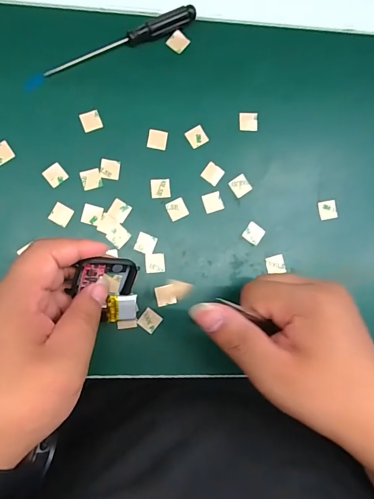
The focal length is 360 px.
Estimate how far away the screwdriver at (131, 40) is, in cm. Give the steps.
Edge pixels: (28, 88), (196, 11)
Real size across the view: about 15.0 cm
Size in pixels = sqrt((196 - 28)^2 + (88 - 11)^2) = 185 px
Distance = focal length * real size / size in pixels = 360 * 15.0 / 185 = 29.2 cm
